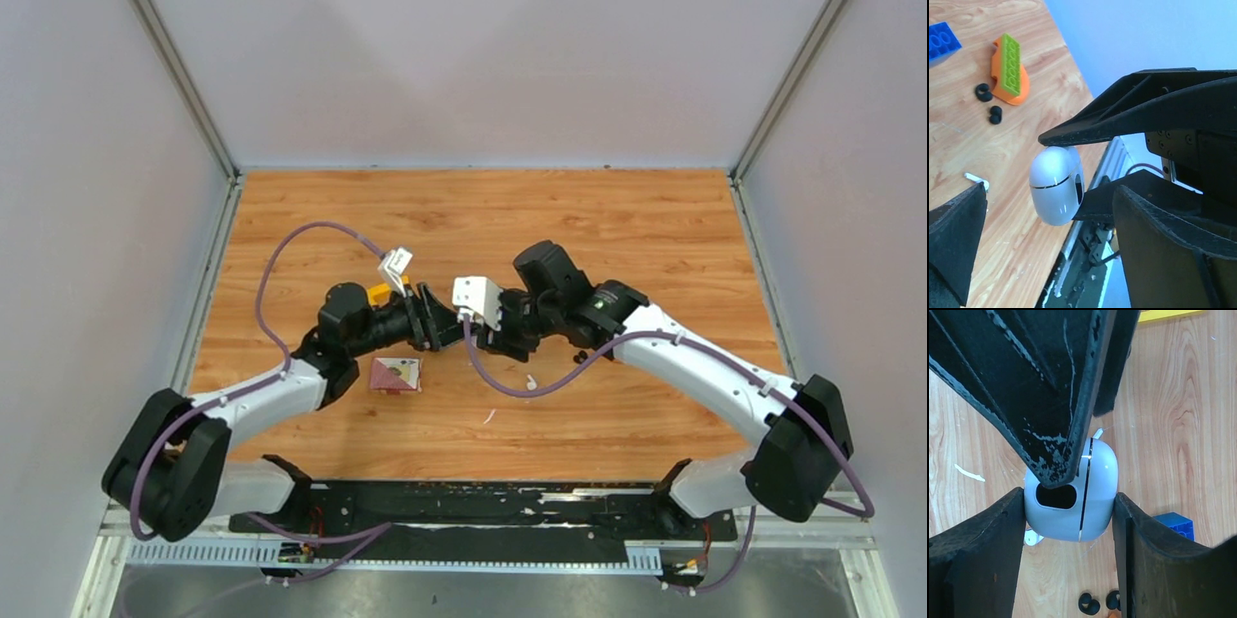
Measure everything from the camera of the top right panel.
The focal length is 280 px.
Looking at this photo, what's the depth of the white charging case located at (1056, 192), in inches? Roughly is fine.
About 6 inches.
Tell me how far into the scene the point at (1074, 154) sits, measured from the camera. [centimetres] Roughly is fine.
About 17 centimetres.
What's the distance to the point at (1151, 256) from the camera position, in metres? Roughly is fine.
About 0.09 metres.
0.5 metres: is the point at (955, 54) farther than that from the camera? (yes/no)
No.
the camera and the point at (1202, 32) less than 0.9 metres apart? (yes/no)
Yes.
